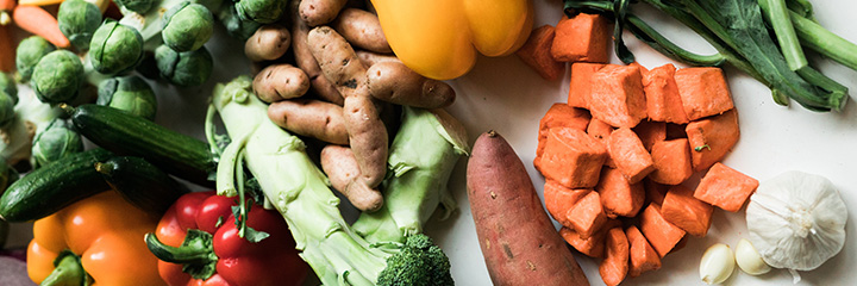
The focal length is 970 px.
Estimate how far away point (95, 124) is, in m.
0.585
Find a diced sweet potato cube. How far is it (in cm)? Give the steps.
Pixel: (573, 157)
Opposite edges: (545, 142), (600, 173)
Span in pixels = √((600 - 545)² + (173 - 142)²) = 63 px
True span ≈ 3.4 cm
Depth = focal length · true span / span in pixels = 970 · 3.4 / 63 = 52.3 cm
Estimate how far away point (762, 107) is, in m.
0.519
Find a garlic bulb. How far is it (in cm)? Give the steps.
Pixel: (796, 221)
Opposite edges: (750, 200), (844, 242)
Span in pixels = √((844 - 750)² + (242 - 200)²) = 103 px
True span ≈ 5.3 cm
Depth = focal length · true span / span in pixels = 970 · 5.3 / 103 = 49.9 cm
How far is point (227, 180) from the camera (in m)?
0.576
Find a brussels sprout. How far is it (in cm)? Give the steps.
Pixel: (129, 95)
Opposite edges: (99, 86), (156, 105)
Span in pixels = √((156 - 99)² + (105 - 86)²) = 60 px
True span ≈ 3.8 cm
Depth = focal length · true span / span in pixels = 970 · 3.8 / 60 = 61.4 cm
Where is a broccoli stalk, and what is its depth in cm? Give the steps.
Pixel: (416, 175)
Opposite edges: (385, 241), (445, 112)
Span in pixels = √((445 - 385)² + (241 - 112)²) = 142 px
True span ≈ 8.3 cm
Depth = focal length · true span / span in pixels = 970 · 8.3 / 142 = 56.7 cm
